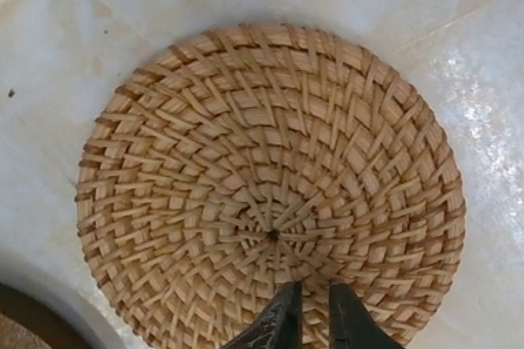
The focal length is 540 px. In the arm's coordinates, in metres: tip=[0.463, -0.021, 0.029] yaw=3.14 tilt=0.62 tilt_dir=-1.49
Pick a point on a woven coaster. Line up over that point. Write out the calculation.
Woven coaster: pixel (264, 158)
Where the gripper would land: (316, 288)
Error right in the image: about -0.014 m
Error up in the image: about 0.037 m
Image right, in the arm's axes = (cos(yaw), sin(yaw)) = (cos(3.14), sin(3.14)) = (-1.000, 0.002)
Image up, in the arm's axes = (-sin(yaw), cos(yaw)) = (-0.002, -1.000)
Move = error right * image right + error up * image up = -0.014 * (-1.000, 0.002) + 0.037 * (-0.002, -1.000) = (0.014, -0.037) m
Target = tip + move = (0.463, -0.021) + (0.014, -0.037) = (0.477, -0.058) m
Length of the move = sqrt(0.014^2 + (-0.037)^2) = 0.040 m
Lined up already (within 0.02 m)? 0.040 >= 0.02, so no
